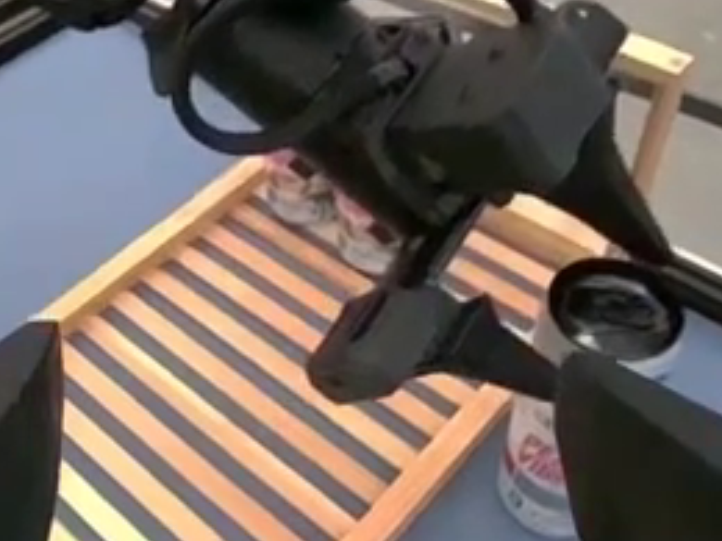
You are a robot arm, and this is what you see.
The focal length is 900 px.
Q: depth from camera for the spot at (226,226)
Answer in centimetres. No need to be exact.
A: ~62cm
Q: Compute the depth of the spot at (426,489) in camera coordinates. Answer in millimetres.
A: ~481mm
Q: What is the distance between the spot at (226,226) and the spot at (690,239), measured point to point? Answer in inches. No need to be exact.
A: ~52in
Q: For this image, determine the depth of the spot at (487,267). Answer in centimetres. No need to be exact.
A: ~60cm
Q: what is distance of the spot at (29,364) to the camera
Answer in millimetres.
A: ~87mm
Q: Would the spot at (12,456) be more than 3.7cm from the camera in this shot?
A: yes
